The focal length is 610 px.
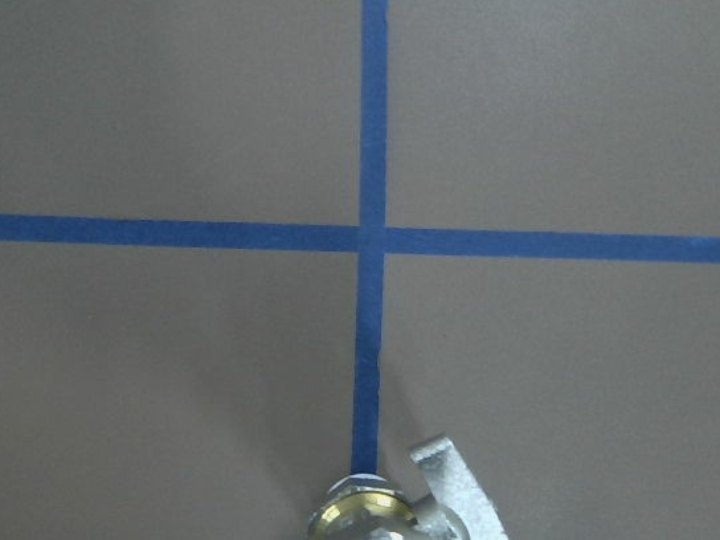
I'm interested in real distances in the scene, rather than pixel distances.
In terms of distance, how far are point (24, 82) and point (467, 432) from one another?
216mm

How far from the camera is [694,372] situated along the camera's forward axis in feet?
0.789

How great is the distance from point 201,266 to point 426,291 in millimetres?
87

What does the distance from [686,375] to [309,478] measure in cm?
15.1

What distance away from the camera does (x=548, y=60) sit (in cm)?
23.9

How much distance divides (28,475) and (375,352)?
0.467 ft

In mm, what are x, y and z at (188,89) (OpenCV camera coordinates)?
(-65, -69, 234)

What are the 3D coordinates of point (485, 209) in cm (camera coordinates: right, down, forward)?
(4.8, -2.3, 23.8)

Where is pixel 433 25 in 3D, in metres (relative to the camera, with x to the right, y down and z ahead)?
(0.028, -0.093, 0.238)

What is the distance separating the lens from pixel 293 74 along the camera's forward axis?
0.236 metres

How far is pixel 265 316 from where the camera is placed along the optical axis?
0.234m

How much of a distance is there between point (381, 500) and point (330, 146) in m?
0.130

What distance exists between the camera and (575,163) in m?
0.239

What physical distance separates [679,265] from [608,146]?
0.054 m

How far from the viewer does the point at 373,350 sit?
236mm

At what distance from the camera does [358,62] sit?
0.776ft

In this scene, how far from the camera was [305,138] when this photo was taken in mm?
236

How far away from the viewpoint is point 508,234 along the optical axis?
238 millimetres
